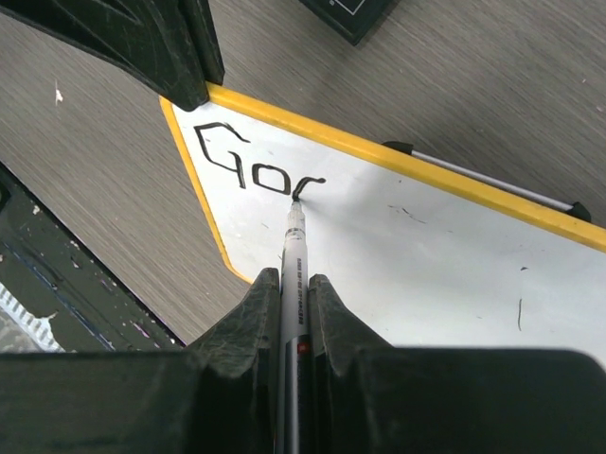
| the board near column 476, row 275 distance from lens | 18.3 cm |
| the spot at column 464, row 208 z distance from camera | 14.6 cm |
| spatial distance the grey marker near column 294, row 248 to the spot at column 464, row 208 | 6.3 cm |
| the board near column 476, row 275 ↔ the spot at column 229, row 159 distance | 12.4 cm |
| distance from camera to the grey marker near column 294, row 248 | 15.3 cm |
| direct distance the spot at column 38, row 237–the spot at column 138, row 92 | 19.0 cm |
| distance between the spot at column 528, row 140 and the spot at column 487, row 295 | 15.5 cm |
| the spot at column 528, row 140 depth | 29.2 cm |
